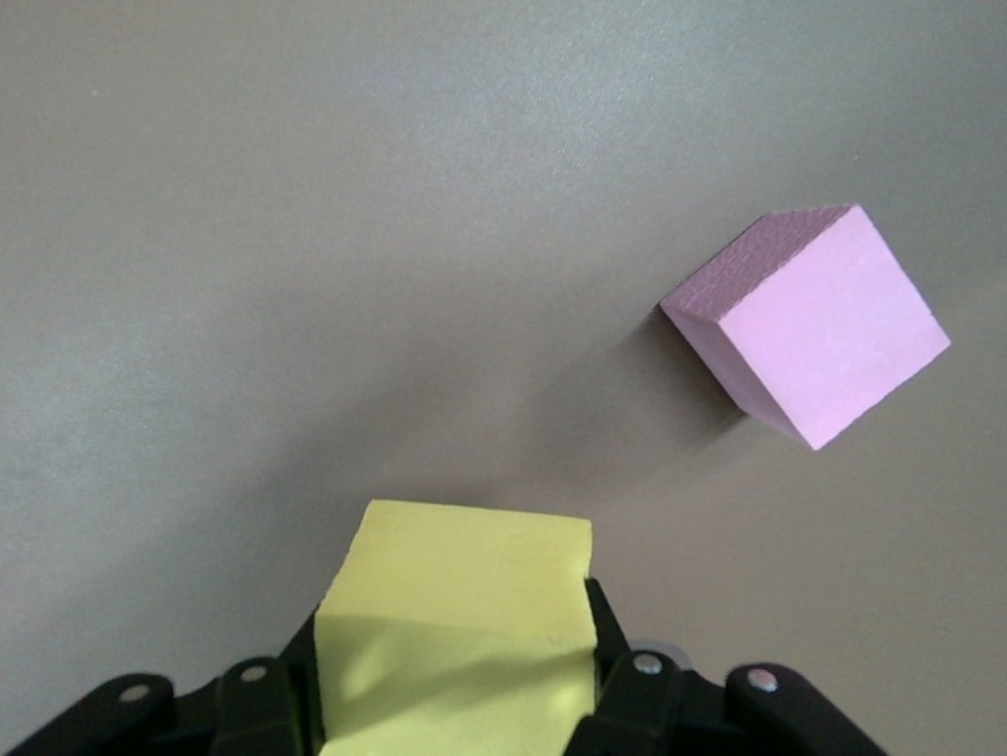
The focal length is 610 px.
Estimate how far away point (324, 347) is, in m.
0.250
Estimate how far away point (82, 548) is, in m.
0.264
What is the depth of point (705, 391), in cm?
26.7
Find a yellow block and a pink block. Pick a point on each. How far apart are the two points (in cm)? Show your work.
Yellow block: at (457, 629), depth ≈ 12.0 cm
Pink block: at (806, 318), depth ≈ 20.2 cm
Difference across the image ≈ 13.0 cm
Depth difference = 20.2 - 12.0 = 8.2 cm
Total distance = √(difference across the image² + depth difference²) = √(13.0² + 8.2²) = 15.4 cm
